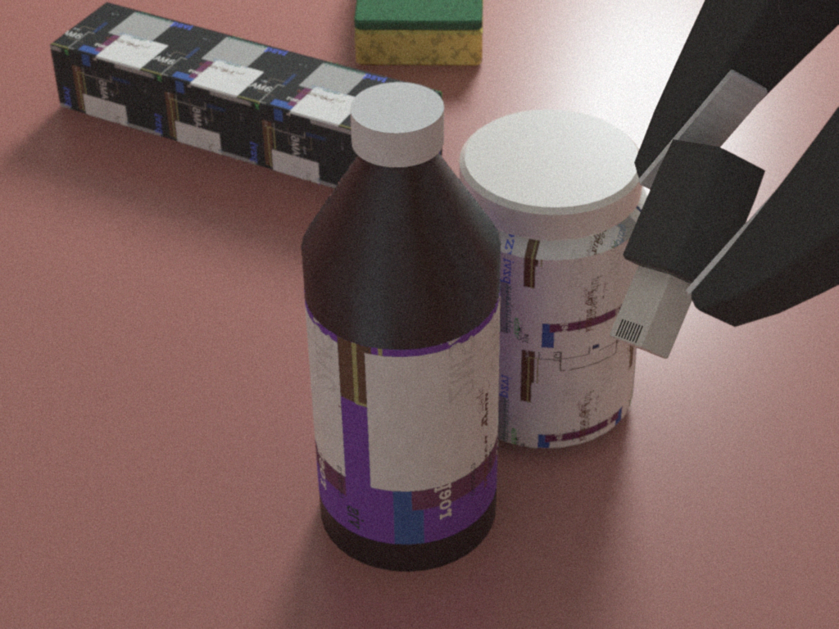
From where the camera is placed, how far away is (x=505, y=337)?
656 mm

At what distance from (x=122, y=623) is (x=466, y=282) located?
0.18 m

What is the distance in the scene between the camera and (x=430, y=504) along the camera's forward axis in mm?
624

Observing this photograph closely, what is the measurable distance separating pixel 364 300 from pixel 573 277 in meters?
0.10

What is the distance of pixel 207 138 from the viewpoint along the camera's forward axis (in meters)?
0.86

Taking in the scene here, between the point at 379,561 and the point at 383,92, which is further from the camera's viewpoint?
the point at 379,561

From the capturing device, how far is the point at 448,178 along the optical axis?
569 mm

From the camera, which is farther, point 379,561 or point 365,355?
point 379,561

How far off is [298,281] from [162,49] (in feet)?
0.53

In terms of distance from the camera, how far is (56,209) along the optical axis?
2.714 ft

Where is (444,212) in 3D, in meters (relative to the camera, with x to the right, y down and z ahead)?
(0.008, -0.033, 0.565)

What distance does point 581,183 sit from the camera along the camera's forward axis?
0.63 meters

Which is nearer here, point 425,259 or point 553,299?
point 425,259

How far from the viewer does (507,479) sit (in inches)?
26.83

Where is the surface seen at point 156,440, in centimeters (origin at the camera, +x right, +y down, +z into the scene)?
(-10.6, 5.1, 70.2)

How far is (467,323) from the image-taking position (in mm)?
579

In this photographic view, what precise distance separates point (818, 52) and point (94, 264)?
15.88 inches
